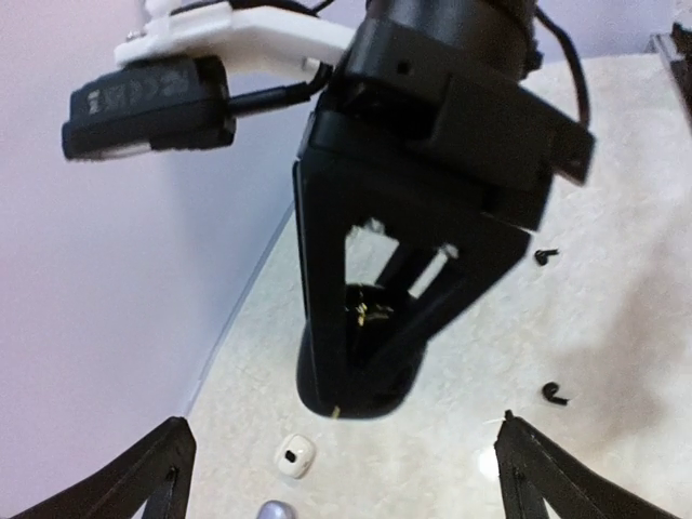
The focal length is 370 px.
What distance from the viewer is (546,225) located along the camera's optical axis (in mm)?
403

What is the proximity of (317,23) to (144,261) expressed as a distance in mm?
571

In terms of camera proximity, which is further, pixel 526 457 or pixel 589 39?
pixel 589 39

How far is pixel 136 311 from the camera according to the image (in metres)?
0.537

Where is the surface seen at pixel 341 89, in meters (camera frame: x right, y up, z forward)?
(0.000, 0.039, 0.080)

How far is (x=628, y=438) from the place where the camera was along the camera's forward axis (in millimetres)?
231

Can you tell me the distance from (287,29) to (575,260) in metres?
0.398

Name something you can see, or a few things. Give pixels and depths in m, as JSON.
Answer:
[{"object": "black case", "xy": [357, 383], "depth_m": 0.115}]

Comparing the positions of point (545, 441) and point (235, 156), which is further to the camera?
point (235, 156)

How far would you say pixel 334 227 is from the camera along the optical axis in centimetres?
8.6

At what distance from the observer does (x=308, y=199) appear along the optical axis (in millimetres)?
82

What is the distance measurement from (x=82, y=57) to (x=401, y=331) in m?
0.642

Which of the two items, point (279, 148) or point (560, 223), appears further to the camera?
point (279, 148)

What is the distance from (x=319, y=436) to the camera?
417 millimetres

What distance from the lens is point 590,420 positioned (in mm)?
262

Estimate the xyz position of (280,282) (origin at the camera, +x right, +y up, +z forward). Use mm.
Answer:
(-108, -49, 631)

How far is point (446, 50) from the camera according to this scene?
2.42 inches

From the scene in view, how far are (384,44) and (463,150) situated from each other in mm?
26
